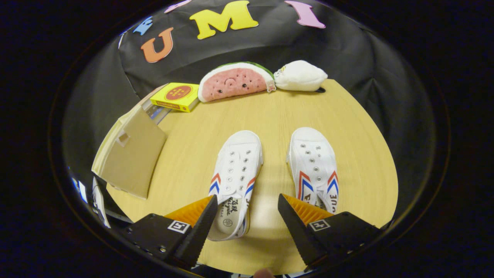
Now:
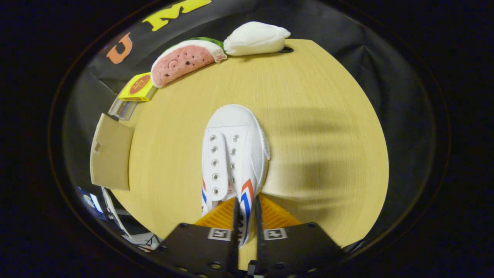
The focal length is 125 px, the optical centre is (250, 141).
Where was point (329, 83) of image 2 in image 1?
[353, 118]
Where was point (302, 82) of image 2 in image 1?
[338, 117]
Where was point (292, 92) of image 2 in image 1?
[334, 124]
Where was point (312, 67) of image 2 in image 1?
[341, 106]
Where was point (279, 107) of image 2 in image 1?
[329, 133]
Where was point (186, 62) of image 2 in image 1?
[243, 84]
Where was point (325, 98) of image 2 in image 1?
[353, 128]
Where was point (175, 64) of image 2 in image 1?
[232, 83]
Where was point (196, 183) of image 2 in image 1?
[275, 188]
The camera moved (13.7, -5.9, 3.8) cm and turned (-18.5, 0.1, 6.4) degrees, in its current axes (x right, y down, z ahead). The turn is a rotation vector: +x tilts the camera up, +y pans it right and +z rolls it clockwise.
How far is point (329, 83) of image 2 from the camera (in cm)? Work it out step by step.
Same point in image 1: (353, 118)
Lens distortion: too large to triangulate
Estimated depth ≈ 19.8 cm
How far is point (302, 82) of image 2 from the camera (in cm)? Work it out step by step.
Same point in image 1: (338, 117)
Lens distortion: too large to triangulate
Estimated depth ≈ 21.3 cm
